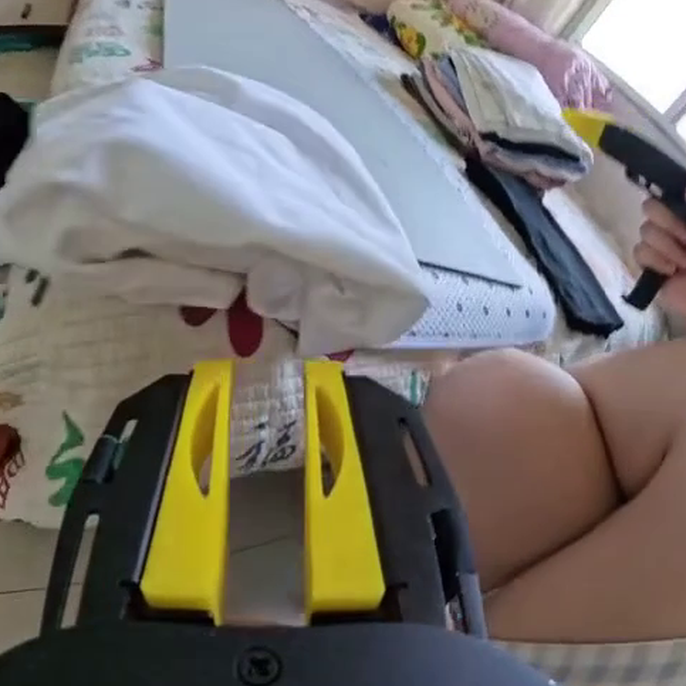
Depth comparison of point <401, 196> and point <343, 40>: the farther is point <343, 40>.
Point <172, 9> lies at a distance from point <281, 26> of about 0.329 meters.
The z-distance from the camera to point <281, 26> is 0.828 meters.
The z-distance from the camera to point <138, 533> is 0.063 meters.
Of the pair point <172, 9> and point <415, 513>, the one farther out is point <172, 9>.
